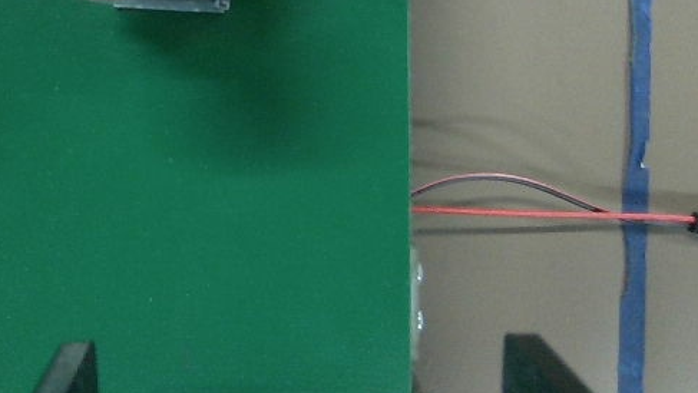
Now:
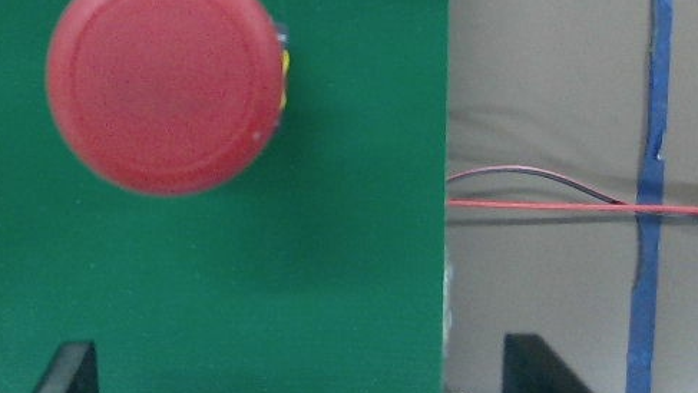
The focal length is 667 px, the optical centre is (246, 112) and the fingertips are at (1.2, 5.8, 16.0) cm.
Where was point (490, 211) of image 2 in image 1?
[473, 219]
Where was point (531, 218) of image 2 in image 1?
[514, 226]
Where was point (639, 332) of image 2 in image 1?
[629, 342]
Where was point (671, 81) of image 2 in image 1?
[652, 90]
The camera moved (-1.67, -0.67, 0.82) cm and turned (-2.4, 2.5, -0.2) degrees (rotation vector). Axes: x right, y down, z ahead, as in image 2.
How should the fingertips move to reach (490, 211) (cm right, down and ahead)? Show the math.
Match in image 1: (473, 219)
Lens distortion: small
Corrected for the turn = (473, 219) rotated by (2.4, -2.5, 0.2) degrees = (439, 190)
Disparity in x = 439 - 490 = -51 px
Pixels from centre = 439 - 246 = 193 px
Depth = (focal length * move right - pixels from centre * move ahead) / disparity = (667 * (-1.67) - 193 * 0.82) / (-51) = (-1113.89 - 158.26) / (-51) = -1272.15 / (-51) = 24.9 cm
Right of the camera = (x - centre x) * depth / focal length = (490 - 246) * 24.9 / 667 = 9.1 cm
Down from the camera = (y - centre y) * depth / focal length = (211 - 112) * 24.9 / 667 = 3.7 cm
From the fingertips = (right, down, depth) - fingertips = (9.1, 3.7, 24.9) - (1.2, 5.8, 16.0) = (7.9, -2.1, 8.9) cm
Between the fingers? no
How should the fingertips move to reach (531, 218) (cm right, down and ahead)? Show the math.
Match in image 1: (514, 226)
Lens distortion: small
Corrected for the turn = (514, 226) rotated by (2.4, -2.5, 0.2) degrees = (479, 197)
Disparity in x = 479 - 531 = -52 px
Pixels from centre = 479 - 246 = 233 px
Depth = (focal length * move right - pixels from centre * move ahead) / disparity = (667 * (-1.67) - 233 * 0.82) / (-52) = (-1113.89 - 191.06) / (-52) = -1304.95 / (-52) = 25.1 cm
Right of the camera = (x - centre x) * depth / focal length = (531 - 246) * 25.1 / 667 = 10.7 cm
Down from the camera = (y - centre y) * depth / focal length = (218 - 112) * 25.1 / 667 = 4.0 cm
From the fingertips = (right, down, depth) - fingertips = (10.7, 4.0, 25.1) - (1.2, 5.8, 16.0) = (9.5, -1.8, 9.1) cm
Between the fingers? no
